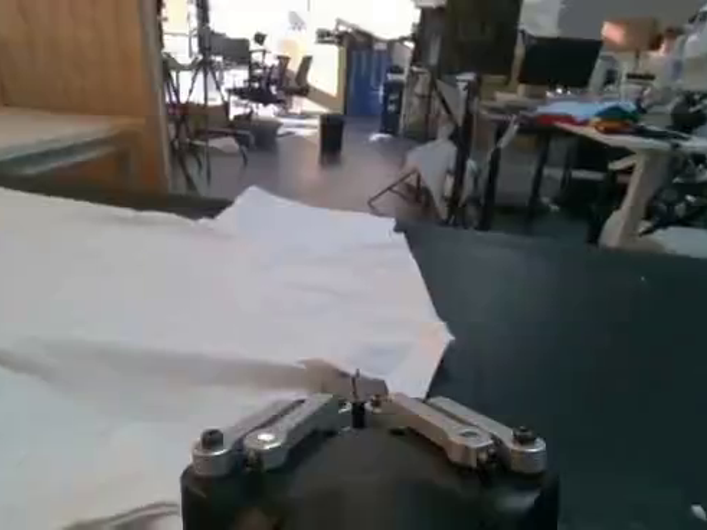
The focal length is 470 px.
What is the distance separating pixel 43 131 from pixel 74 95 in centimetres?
54.5

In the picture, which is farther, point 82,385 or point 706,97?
point 706,97

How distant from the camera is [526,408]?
268mm

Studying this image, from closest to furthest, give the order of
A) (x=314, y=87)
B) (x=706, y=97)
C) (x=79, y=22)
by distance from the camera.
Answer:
(x=79, y=22)
(x=706, y=97)
(x=314, y=87)

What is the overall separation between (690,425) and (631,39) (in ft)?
29.71

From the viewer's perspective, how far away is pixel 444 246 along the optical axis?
0.47 m

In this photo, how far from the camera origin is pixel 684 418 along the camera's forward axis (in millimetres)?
273

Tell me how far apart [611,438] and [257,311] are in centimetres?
22.6

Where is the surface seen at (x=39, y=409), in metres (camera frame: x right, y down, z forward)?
(-0.158, 0.072, 0.225)

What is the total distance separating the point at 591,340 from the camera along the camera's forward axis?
341 millimetres

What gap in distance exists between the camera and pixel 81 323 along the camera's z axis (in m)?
0.29

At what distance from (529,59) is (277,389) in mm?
4255

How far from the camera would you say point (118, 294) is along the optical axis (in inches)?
13.15

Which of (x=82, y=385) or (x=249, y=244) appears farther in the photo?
(x=249, y=244)

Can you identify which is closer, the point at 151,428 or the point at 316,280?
the point at 151,428

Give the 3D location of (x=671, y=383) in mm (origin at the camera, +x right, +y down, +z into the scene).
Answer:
(201, 75, 303)

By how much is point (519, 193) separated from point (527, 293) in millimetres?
3911

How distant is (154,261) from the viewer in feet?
1.26

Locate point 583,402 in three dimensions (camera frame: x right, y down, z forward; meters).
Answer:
(0.134, 0.080, 0.278)

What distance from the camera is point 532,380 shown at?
0.959ft

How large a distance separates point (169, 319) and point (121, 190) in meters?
0.34

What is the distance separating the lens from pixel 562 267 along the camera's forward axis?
457 millimetres

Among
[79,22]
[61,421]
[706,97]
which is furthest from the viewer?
[706,97]
